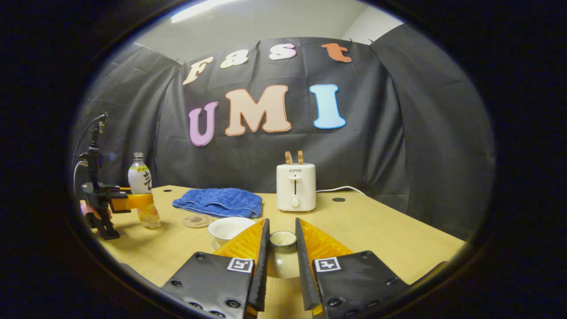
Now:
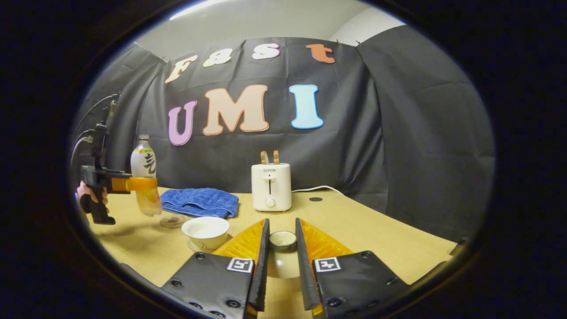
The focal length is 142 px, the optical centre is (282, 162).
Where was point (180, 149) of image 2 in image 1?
[202, 150]
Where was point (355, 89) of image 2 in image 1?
[375, 88]
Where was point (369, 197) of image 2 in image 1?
[391, 197]
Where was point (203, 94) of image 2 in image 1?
[224, 95]
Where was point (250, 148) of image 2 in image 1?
[273, 148]
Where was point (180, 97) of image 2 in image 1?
[200, 98]
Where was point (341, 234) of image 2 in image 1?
[364, 234]
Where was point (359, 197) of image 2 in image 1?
[381, 197]
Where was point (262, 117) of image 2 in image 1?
[284, 117]
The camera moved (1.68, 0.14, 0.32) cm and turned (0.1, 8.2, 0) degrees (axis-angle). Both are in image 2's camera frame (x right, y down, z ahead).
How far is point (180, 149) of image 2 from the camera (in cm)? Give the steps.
Same point in image 1: (202, 150)
Lens distortion: too large to triangulate
Estimated depth ≈ 74.4 cm
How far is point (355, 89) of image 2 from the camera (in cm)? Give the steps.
Same point in image 1: (375, 88)
Lens distortion: too large to triangulate
Estimated depth ≈ 68.3 cm
